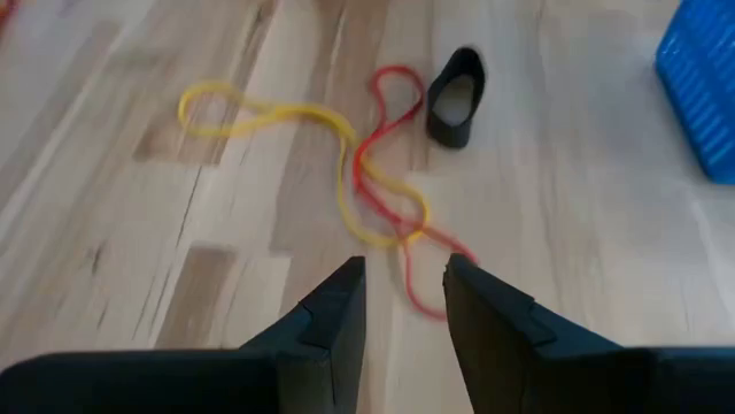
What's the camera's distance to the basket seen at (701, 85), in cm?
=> 17.7 centimeters
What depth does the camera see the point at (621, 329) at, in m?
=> 0.143 meters
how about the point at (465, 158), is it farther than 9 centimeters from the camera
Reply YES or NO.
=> YES
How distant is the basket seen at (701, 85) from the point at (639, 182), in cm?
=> 5.6 centimeters
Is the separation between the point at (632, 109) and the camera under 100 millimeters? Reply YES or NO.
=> NO
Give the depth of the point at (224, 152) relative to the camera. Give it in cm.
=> 18.1 centimeters
